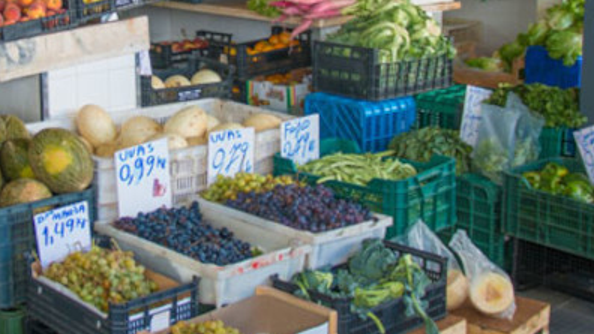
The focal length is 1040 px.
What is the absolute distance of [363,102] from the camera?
5.39 metres

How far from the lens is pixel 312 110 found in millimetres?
5573

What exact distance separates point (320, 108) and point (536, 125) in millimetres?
1138

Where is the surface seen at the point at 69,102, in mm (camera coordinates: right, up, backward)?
(-1128, 319, -5071)

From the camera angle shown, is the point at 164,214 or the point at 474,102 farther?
the point at 474,102

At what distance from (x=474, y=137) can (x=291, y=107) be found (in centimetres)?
116

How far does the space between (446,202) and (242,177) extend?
98 centimetres

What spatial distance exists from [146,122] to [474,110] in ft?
5.44

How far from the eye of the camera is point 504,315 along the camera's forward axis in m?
4.10

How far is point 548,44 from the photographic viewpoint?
703 cm

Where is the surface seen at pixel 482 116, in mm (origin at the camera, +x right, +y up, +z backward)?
(876, 245, -5002)

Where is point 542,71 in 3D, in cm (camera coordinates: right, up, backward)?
(165, 65, -714)

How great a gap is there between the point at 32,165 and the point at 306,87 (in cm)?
220

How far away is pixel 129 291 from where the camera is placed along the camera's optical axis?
3580mm

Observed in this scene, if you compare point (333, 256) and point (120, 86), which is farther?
point (120, 86)

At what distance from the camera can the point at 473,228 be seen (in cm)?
494

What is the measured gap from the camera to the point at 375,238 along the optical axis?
13.7 ft

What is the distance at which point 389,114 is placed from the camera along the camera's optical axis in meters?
5.47

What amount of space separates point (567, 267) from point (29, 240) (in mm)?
2455

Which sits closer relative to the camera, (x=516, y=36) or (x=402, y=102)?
(x=402, y=102)

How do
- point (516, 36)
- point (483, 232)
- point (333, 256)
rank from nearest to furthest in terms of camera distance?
point (333, 256)
point (483, 232)
point (516, 36)

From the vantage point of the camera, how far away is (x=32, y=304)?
3760 mm

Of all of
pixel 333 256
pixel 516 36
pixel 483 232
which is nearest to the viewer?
pixel 333 256
